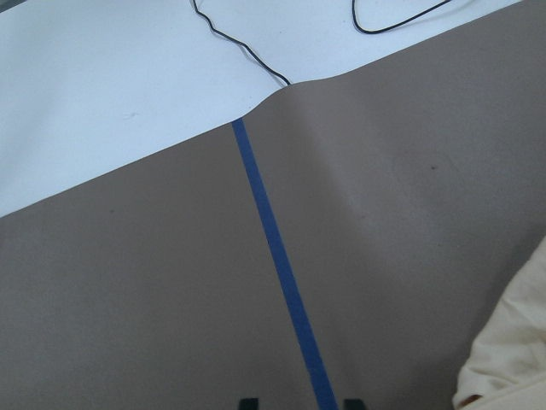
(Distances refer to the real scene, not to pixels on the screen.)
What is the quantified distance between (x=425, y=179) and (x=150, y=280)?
208 mm

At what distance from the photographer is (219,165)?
1.072 feet

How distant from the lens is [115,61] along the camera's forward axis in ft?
2.068

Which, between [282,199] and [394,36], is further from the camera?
[394,36]

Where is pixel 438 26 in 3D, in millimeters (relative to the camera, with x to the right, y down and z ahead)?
(202, -222, 485)

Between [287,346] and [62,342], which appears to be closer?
[287,346]

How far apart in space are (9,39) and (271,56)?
57.2 cm

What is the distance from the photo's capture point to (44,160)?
557 mm

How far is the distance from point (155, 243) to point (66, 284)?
0.258 feet

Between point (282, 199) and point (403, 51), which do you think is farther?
point (403, 51)

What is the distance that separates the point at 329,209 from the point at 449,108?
0.118m

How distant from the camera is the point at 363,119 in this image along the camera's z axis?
310 millimetres

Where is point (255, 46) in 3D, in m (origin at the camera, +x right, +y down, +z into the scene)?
(-0.025, -0.226, 0.558)

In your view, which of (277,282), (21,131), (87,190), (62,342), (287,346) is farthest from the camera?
(21,131)

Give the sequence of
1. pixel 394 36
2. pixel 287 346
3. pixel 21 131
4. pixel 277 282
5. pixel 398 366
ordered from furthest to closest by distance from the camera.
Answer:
1. pixel 21 131
2. pixel 394 36
3. pixel 277 282
4. pixel 287 346
5. pixel 398 366

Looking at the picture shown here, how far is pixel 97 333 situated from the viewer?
28.3 cm

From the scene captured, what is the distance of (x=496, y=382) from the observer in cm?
18.5

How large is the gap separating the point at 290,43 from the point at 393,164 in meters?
0.328

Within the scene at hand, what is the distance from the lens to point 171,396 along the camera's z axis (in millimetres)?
246

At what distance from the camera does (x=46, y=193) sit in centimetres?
52.2

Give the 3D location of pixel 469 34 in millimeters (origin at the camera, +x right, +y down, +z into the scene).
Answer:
(160, -140, 322)

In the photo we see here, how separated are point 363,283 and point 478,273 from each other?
6.6 centimetres

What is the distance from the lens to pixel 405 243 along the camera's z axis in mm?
252
